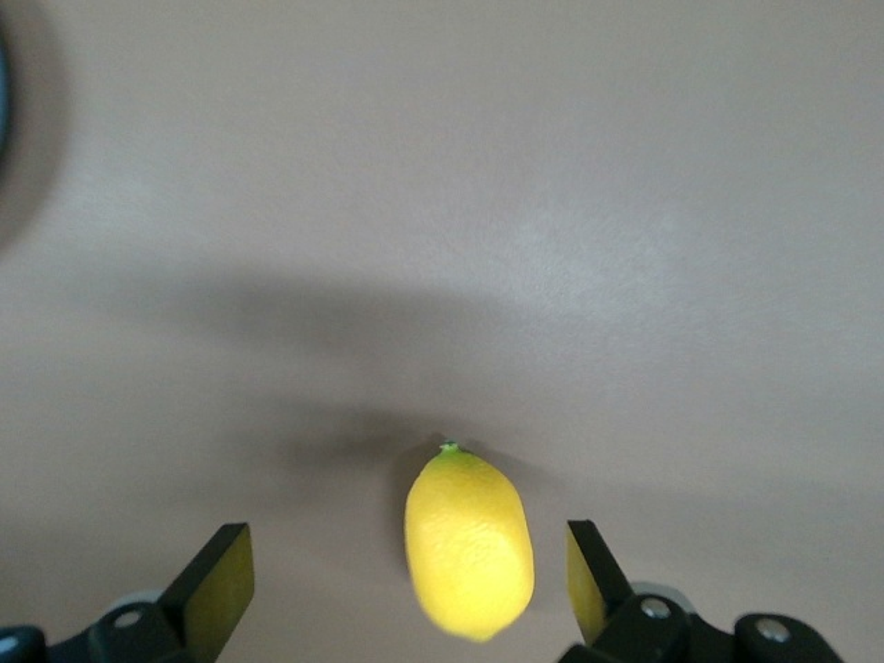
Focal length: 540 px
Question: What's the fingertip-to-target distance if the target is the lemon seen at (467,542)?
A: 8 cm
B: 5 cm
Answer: A

